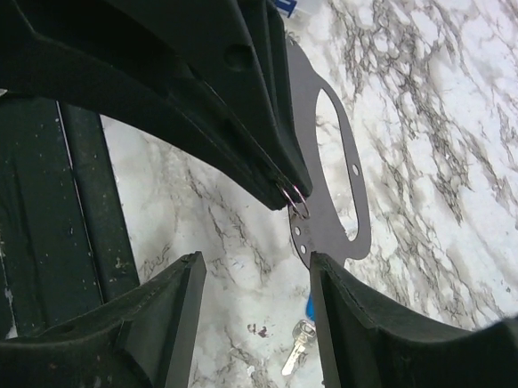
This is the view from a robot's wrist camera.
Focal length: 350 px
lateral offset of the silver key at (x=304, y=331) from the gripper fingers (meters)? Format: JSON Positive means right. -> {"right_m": 0.041}
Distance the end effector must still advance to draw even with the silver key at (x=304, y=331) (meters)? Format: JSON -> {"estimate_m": 0.051}
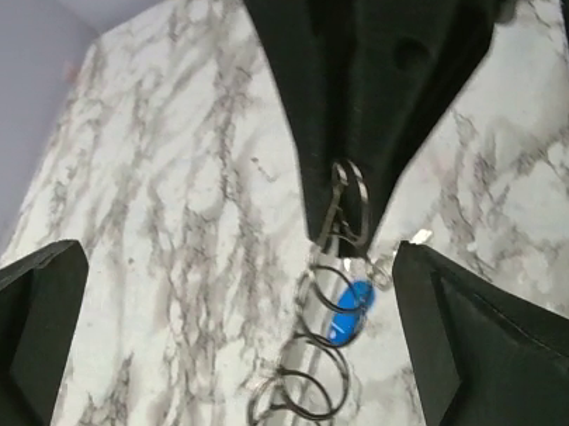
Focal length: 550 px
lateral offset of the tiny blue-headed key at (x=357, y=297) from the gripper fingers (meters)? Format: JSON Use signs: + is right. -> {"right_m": 0.072}
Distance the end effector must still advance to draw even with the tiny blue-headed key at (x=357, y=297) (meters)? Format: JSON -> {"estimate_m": 0.104}
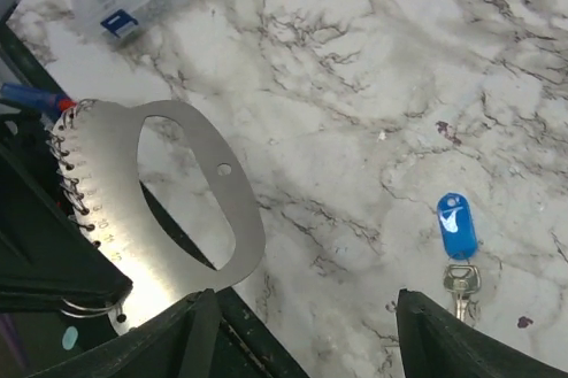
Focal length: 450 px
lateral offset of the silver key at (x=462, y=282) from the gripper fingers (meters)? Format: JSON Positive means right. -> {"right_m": 0.106}
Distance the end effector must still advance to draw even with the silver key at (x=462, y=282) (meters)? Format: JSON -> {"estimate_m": 0.102}
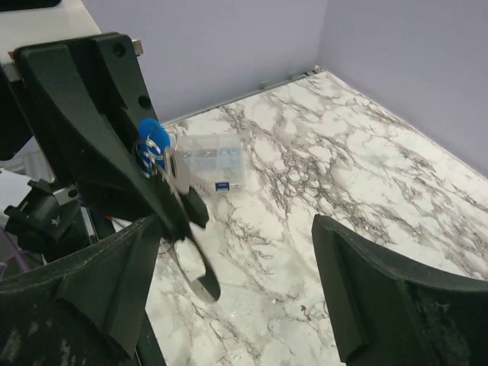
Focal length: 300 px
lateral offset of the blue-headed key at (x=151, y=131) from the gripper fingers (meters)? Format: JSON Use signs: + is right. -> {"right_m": -0.046}
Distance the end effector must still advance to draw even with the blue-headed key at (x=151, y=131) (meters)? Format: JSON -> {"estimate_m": 0.046}
